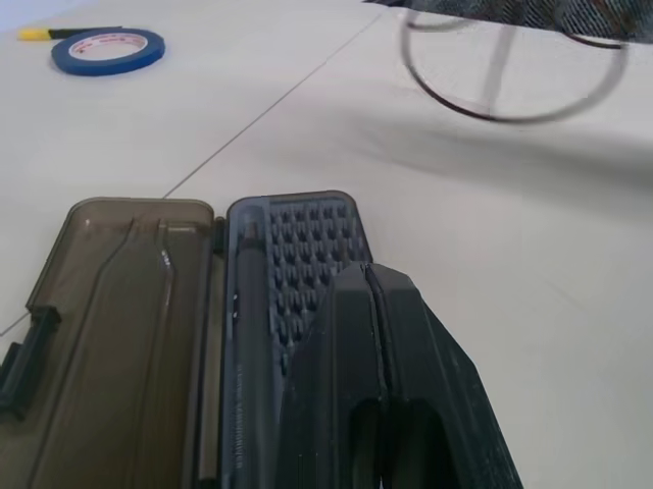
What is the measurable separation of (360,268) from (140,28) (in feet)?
1.94

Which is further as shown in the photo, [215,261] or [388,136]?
[388,136]

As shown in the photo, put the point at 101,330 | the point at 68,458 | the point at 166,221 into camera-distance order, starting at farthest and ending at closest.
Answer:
1. the point at 166,221
2. the point at 101,330
3. the point at 68,458

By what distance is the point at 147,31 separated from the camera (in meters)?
0.49

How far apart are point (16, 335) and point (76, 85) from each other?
0.31m

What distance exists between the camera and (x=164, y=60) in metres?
0.45

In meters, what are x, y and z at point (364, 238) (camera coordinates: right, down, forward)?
(0.021, -0.004, 0.236)

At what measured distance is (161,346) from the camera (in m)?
0.19

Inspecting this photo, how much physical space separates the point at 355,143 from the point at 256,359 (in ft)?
0.70

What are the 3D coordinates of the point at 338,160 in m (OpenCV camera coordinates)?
(0.008, -0.067, 0.316)

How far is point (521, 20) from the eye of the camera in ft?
2.26

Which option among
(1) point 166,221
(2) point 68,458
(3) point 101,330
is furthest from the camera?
(1) point 166,221

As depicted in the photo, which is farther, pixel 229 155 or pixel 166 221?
pixel 229 155

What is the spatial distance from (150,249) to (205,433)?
0.380 ft

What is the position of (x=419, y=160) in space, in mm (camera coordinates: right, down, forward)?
(72, -67, 317)

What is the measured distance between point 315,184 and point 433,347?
0.24 m

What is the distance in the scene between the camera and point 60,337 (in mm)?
194

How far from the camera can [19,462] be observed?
0.513 feet

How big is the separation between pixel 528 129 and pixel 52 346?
14.78 inches

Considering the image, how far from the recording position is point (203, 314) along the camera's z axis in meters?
0.20

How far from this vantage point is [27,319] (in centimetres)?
21.0

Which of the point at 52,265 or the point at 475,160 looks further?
the point at 475,160

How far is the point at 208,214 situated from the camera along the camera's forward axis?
25.0 centimetres
